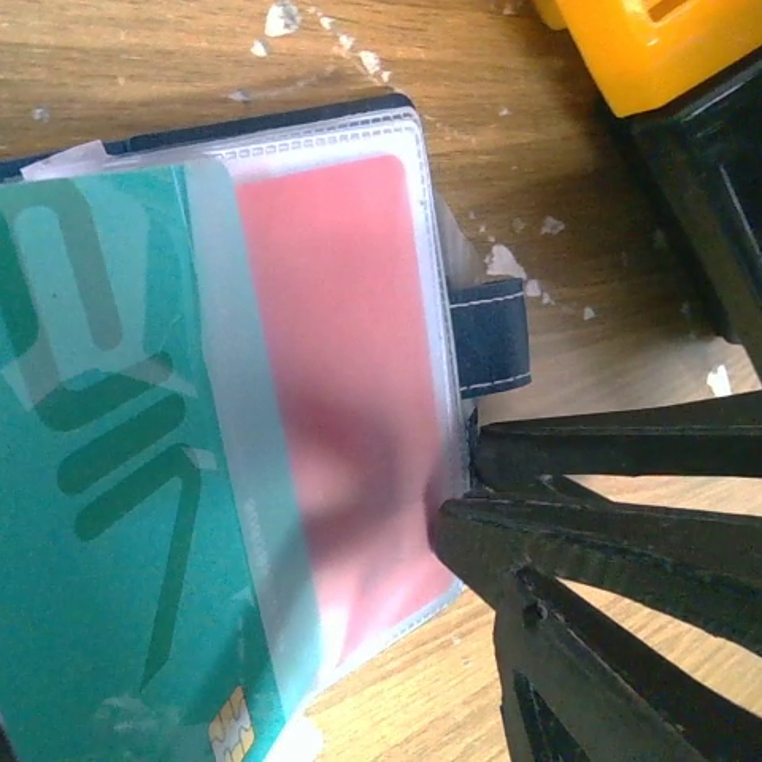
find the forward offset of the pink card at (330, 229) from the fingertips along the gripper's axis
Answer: 24 mm
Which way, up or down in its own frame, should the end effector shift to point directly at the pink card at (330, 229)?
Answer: up
